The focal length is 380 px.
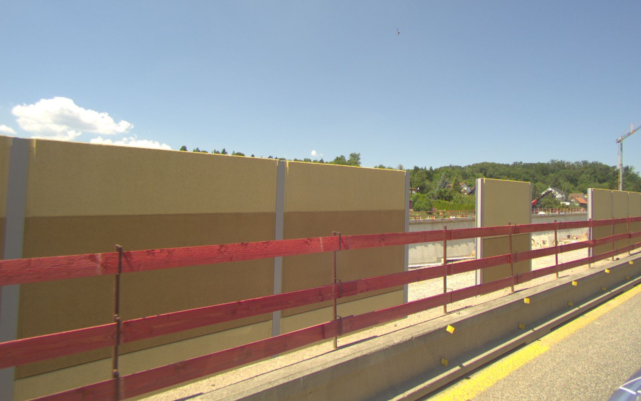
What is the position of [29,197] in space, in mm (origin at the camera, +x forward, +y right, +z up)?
(6278, -4759, 41)

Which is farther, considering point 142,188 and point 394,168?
point 394,168

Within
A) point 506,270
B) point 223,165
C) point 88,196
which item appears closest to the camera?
point 88,196

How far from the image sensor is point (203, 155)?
26.5 feet

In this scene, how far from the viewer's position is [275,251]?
30.1ft

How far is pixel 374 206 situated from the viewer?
37.3 ft

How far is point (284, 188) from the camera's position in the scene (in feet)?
30.8

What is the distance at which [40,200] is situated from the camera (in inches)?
250

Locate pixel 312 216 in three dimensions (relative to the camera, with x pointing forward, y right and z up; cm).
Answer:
(990, -19, -41)

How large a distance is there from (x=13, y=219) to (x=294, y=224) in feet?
17.9

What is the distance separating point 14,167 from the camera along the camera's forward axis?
6157 mm

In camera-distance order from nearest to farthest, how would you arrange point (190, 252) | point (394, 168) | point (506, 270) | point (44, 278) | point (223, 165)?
point (44, 278)
point (190, 252)
point (223, 165)
point (394, 168)
point (506, 270)

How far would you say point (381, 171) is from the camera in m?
11.7

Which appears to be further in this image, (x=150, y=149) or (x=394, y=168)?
(x=394, y=168)

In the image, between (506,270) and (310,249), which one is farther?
(506,270)

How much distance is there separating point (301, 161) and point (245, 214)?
202 cm

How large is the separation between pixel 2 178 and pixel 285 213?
17.7 feet

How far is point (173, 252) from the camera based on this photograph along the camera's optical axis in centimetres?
764

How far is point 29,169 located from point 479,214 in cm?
1488

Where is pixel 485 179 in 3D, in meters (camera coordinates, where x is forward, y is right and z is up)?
(15.68, 6.94, 0.84)

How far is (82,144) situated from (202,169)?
218cm

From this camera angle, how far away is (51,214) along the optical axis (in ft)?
21.2

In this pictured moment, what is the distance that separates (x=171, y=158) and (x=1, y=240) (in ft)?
9.69
